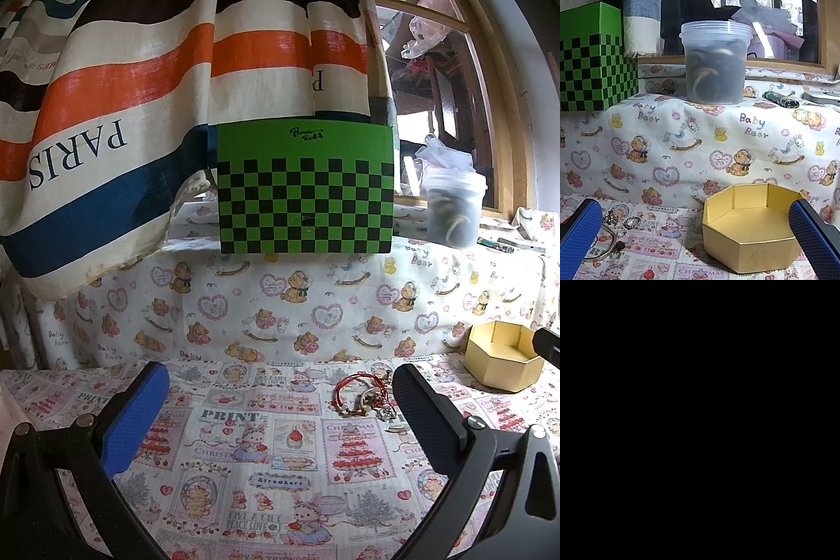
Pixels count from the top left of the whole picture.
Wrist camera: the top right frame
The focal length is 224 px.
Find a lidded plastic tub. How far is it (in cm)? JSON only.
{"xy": [714, 61], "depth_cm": 26.0}
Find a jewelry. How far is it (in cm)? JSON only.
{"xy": [621, 233], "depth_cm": 24.5}
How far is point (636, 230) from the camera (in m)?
0.250
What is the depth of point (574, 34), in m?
0.220
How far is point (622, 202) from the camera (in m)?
0.305
